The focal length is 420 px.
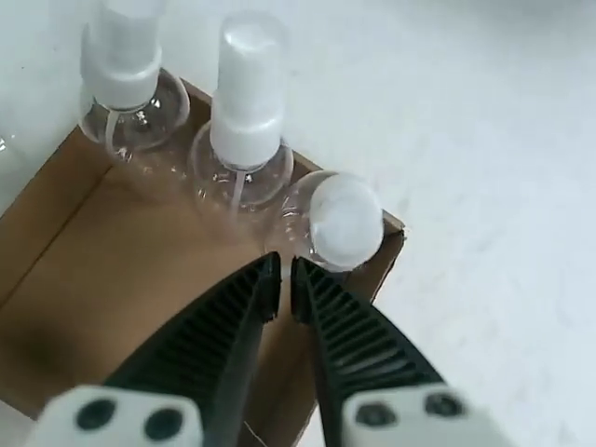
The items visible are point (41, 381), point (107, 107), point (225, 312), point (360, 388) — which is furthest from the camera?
point (41, 381)

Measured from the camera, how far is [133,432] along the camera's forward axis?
0.068 meters

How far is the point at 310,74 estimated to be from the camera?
285 mm

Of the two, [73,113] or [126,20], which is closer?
[126,20]

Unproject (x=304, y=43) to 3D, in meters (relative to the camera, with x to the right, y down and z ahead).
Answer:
(-0.002, -0.125, 0.290)

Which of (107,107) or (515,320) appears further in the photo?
(515,320)

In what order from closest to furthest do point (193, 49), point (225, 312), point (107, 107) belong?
point (225, 312), point (107, 107), point (193, 49)

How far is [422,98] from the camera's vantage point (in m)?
0.295

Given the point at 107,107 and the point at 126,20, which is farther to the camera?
the point at 107,107

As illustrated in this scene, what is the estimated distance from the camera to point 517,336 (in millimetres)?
264

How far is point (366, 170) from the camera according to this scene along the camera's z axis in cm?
27.5

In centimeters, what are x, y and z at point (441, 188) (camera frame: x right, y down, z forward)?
(9.0, -2.4, 28.0)

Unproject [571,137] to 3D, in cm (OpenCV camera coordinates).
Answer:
(19.3, -6.3, 30.8)

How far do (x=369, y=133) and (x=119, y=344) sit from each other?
197 mm

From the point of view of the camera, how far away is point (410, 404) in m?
0.077

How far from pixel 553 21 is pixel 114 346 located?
389mm

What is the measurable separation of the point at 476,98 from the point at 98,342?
0.289 metres

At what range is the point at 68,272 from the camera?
229 mm

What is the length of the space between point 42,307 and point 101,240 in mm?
45

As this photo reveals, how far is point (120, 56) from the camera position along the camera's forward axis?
0.412 ft

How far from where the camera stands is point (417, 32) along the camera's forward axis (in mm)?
309

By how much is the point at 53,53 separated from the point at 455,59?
0.270m

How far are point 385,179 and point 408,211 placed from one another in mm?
26
